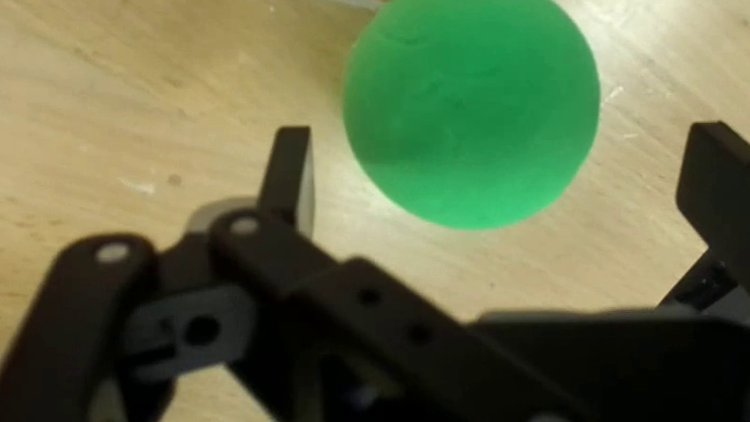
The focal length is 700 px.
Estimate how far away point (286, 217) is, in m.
0.125
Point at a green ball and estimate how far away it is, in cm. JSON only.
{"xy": [472, 83], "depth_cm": 14.7}
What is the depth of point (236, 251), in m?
0.108
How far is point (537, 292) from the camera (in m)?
0.235
